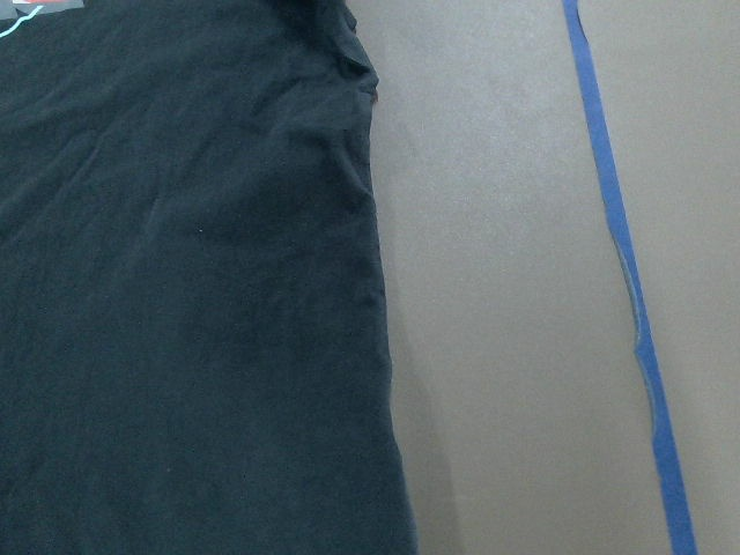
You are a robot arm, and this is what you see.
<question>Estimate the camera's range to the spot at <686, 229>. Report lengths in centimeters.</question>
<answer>26.9</answer>
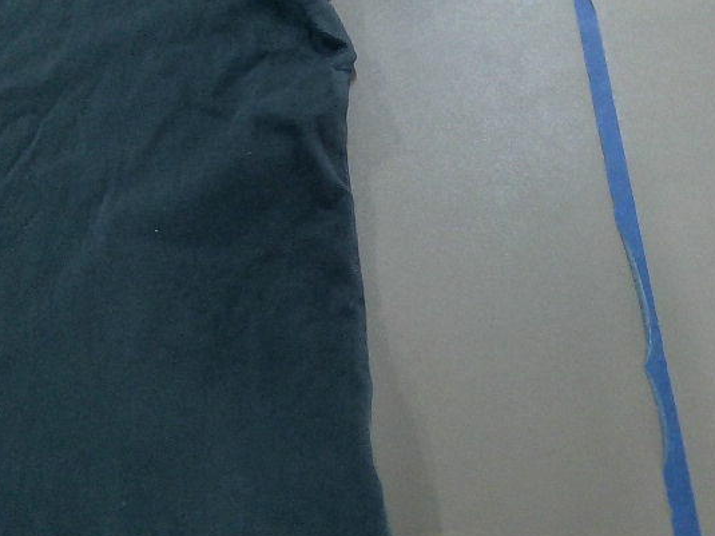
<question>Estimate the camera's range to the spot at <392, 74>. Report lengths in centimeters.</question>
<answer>32.2</answer>
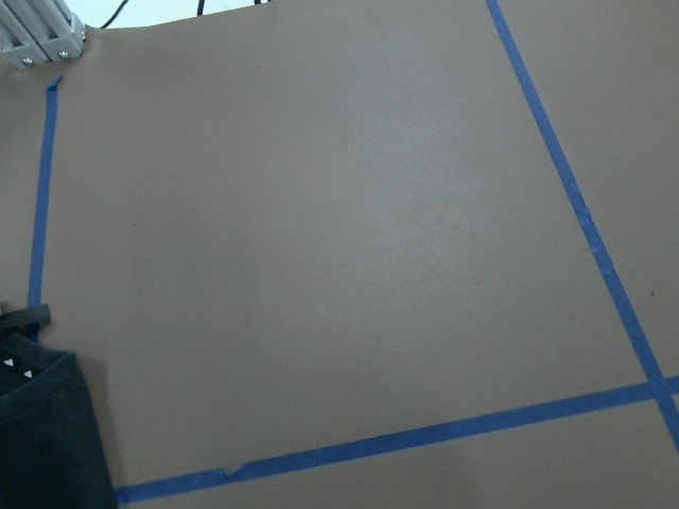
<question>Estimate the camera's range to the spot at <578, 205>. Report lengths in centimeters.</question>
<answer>35.0</answer>
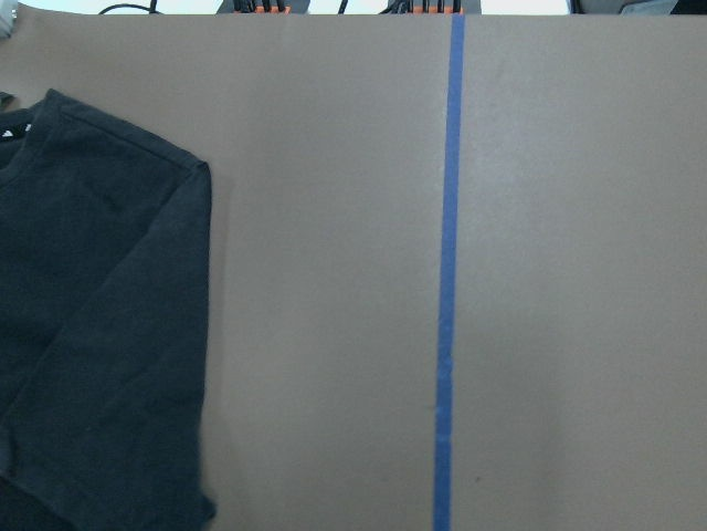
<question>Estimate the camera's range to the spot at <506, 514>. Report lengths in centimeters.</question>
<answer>29.4</answer>
